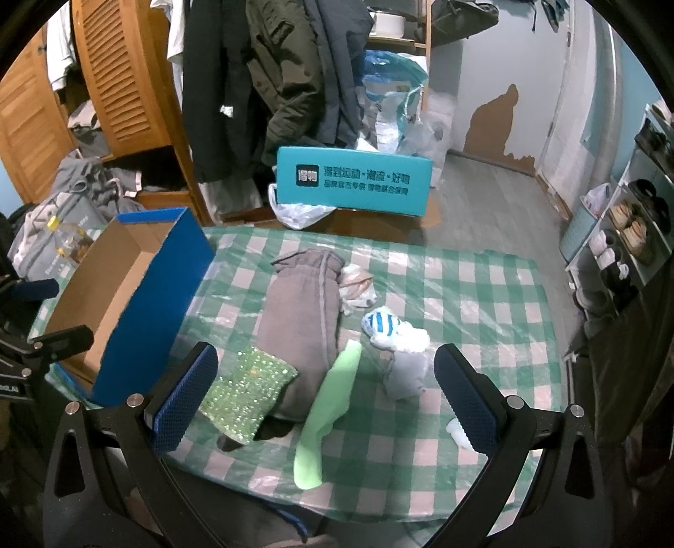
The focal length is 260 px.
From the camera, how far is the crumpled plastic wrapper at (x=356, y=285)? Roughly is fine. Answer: 36 cm
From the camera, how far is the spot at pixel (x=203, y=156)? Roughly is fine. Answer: 59 cm
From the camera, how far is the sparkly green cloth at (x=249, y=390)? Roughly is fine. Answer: 25 cm
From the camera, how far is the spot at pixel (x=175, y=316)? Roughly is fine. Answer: 33 cm
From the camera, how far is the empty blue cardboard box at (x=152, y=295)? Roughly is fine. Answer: 28 cm
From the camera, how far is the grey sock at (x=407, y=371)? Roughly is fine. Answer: 27 cm
